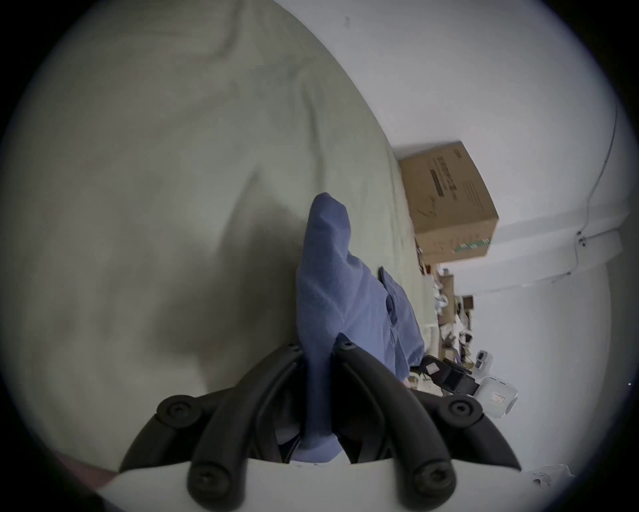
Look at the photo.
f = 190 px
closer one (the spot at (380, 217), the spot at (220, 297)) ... The spot at (220, 297)
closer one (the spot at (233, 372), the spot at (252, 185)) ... The spot at (233, 372)
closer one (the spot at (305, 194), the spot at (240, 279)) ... The spot at (240, 279)
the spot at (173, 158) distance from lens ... 84 mm
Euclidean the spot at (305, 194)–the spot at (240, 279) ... 113 mm
